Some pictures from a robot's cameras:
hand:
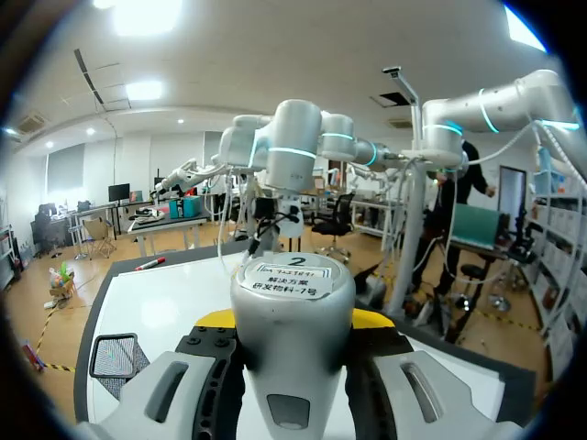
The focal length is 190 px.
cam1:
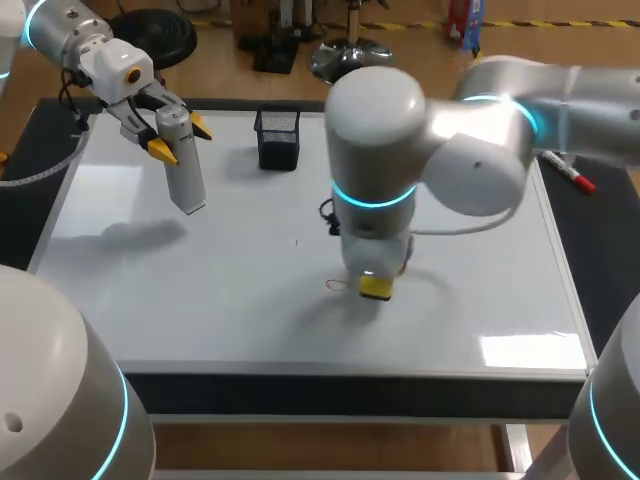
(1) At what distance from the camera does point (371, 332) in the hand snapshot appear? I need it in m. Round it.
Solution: 0.07
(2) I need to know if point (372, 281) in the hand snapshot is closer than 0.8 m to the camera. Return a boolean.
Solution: false
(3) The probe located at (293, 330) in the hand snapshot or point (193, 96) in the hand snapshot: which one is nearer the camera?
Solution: probe located at (293, 330) in the hand snapshot
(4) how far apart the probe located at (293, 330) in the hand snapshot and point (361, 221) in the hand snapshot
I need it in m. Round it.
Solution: 4.25
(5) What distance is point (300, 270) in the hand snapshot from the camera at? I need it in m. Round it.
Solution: 0.08
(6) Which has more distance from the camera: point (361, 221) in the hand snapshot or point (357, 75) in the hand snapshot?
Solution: point (361, 221) in the hand snapshot
